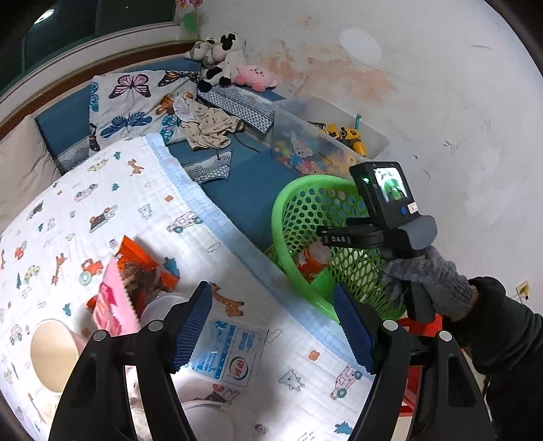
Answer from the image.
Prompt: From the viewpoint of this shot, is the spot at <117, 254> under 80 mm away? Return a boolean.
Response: False

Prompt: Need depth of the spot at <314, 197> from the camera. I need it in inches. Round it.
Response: About 15 in.

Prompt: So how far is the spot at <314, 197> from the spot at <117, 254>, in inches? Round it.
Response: About 13 in.

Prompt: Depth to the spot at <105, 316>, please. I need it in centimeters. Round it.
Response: About 11 cm.

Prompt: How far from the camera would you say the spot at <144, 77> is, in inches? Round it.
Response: About 26 in.

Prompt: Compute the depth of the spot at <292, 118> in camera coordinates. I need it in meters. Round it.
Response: About 0.64 m.

